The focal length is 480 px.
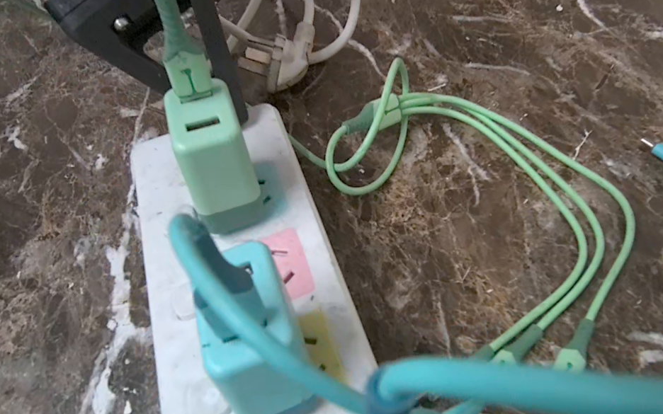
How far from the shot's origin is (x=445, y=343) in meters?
0.200

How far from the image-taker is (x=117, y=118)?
0.327 meters

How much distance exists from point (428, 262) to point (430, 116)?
0.326ft

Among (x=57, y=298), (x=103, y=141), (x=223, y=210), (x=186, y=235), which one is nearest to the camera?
(x=186, y=235)

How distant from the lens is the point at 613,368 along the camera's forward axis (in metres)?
0.182

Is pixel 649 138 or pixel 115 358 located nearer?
pixel 115 358

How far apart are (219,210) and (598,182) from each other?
0.189 meters

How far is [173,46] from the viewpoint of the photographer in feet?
0.653

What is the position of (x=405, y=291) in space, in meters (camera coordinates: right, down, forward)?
(0.035, 0.038, 0.218)

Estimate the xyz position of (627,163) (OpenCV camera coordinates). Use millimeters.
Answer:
(160, -22, 246)

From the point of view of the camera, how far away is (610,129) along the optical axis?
0.263 m

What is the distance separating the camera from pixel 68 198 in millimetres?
288

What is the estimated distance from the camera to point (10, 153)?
32.1 cm

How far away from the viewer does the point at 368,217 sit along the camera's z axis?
24.8 cm

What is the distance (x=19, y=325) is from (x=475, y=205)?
23.2cm

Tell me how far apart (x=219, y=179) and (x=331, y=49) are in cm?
17.0

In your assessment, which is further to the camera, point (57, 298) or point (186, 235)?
point (57, 298)

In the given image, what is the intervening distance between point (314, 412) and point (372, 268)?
0.084 meters

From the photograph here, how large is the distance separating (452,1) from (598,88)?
5.06 inches

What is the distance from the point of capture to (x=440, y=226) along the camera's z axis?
0.238m

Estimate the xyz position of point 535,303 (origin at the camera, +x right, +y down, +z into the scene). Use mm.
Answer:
(92, 41, 204)

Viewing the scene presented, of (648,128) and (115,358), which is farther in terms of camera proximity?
(648,128)

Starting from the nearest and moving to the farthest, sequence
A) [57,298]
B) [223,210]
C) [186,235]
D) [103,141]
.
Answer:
1. [186,235]
2. [223,210]
3. [57,298]
4. [103,141]
